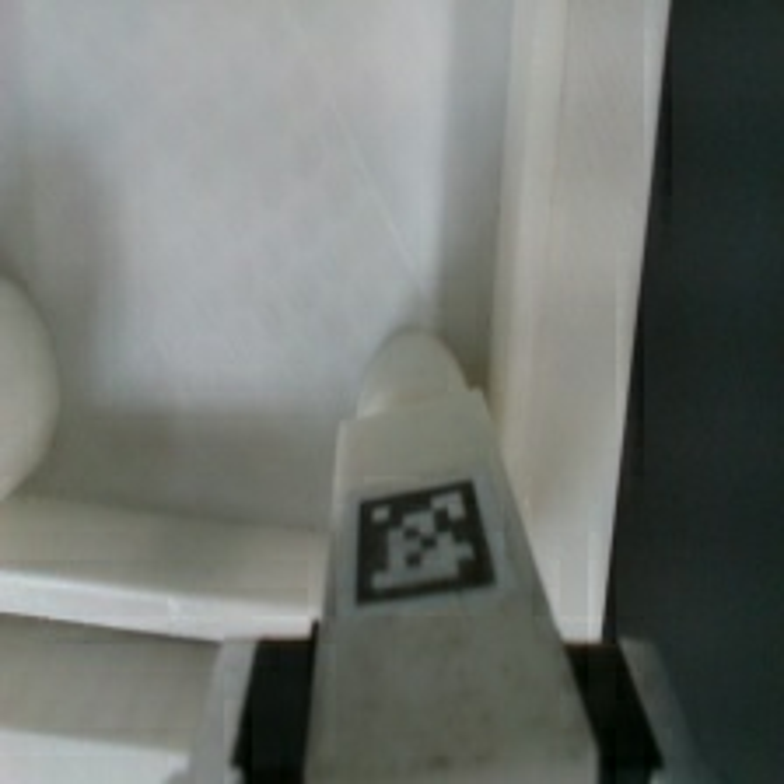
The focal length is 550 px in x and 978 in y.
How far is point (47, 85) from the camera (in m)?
0.140
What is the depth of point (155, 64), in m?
0.139
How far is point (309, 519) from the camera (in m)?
0.157
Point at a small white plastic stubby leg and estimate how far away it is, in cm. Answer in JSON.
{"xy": [411, 365], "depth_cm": 13.9}
